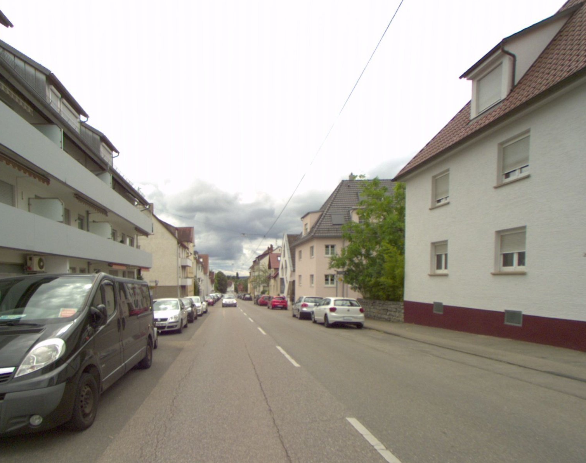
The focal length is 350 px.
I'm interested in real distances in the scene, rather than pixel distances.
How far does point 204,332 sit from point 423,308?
1007 cm

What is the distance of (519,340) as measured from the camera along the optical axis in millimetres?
11782

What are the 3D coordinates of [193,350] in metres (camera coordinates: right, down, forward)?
(-3.04, 3.57, 9.95)

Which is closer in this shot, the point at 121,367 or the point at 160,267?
the point at 121,367

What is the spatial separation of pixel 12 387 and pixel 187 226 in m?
59.2

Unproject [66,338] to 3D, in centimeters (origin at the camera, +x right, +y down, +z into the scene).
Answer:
(-259, 119, 353)

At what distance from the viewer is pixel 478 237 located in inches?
551

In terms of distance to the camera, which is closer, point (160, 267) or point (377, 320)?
point (377, 320)

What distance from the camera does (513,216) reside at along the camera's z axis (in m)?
12.7

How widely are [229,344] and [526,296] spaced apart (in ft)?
30.0

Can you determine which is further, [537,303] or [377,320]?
[377,320]

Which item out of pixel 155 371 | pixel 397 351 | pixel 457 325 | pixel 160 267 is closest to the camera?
pixel 155 371

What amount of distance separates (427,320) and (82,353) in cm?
1572

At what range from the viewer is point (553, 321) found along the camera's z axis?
1078cm

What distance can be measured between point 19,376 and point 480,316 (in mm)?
14142

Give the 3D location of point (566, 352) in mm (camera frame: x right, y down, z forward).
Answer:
(7088, 3278, 10270)

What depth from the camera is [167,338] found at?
12.7 meters

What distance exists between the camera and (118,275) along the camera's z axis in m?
22.4

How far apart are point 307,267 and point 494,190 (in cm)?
2655

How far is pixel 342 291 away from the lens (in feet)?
116

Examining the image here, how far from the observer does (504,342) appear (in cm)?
1216

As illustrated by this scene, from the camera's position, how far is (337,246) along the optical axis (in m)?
35.8

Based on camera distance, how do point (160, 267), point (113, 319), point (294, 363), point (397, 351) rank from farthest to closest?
point (160, 267)
point (397, 351)
point (294, 363)
point (113, 319)
